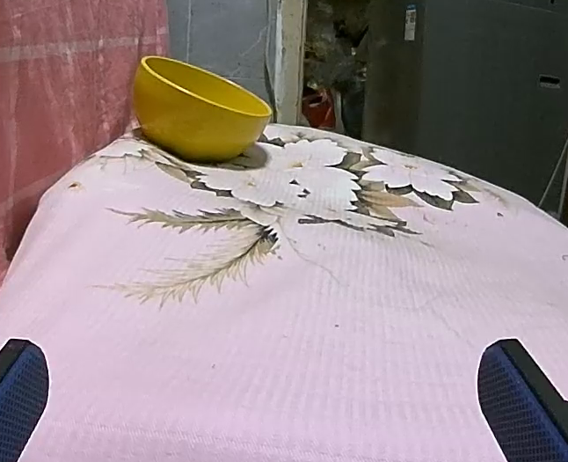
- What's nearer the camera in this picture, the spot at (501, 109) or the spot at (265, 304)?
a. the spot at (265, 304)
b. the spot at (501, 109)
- a. the spot at (265, 304)
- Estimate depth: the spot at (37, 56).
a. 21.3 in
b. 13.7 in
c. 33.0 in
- b. 13.7 in
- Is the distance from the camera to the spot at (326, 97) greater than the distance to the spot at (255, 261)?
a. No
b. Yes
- b. Yes
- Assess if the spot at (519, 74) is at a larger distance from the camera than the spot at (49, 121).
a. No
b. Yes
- b. Yes
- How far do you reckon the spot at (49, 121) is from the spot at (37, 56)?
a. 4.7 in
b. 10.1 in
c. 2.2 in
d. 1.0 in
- c. 2.2 in
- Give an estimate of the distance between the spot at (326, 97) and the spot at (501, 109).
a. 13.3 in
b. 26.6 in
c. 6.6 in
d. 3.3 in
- b. 26.6 in
